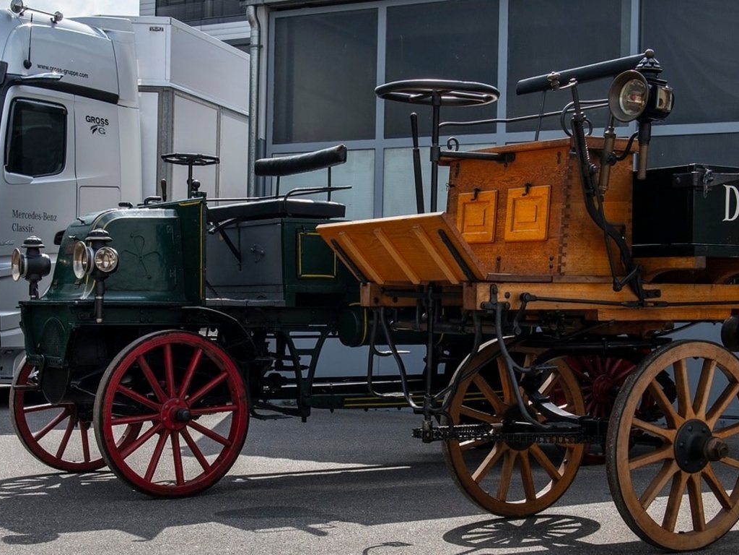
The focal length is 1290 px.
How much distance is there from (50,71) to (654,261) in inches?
295

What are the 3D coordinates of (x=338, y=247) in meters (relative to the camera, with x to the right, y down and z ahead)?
(-0.15, -0.14, 6.12)

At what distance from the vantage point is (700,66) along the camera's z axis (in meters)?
11.9

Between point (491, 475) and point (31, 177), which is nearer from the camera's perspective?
point (491, 475)

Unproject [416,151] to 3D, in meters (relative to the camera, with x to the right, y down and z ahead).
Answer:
(0.22, -0.57, 5.88)

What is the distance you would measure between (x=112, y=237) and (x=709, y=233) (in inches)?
133

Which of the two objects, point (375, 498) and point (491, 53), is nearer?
point (375, 498)

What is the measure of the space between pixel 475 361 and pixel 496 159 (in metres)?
0.98

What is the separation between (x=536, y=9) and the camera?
41.3ft

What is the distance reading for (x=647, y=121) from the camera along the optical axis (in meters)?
5.51

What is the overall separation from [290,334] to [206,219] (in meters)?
0.97

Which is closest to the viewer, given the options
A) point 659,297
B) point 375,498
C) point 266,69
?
point 659,297

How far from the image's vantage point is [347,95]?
13436 mm

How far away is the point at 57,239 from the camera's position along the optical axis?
1012 cm

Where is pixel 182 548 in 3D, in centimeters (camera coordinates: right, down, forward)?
(-81, 116, 554)

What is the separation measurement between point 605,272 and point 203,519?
227cm

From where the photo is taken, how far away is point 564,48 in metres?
12.5

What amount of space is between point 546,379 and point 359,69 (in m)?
7.03

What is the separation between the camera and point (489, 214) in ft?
20.0

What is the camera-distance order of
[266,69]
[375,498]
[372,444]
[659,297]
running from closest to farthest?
1. [659,297]
2. [375,498]
3. [372,444]
4. [266,69]

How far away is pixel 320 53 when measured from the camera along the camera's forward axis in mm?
13508

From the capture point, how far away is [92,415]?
24.6ft

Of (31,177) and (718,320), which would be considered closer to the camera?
(718,320)
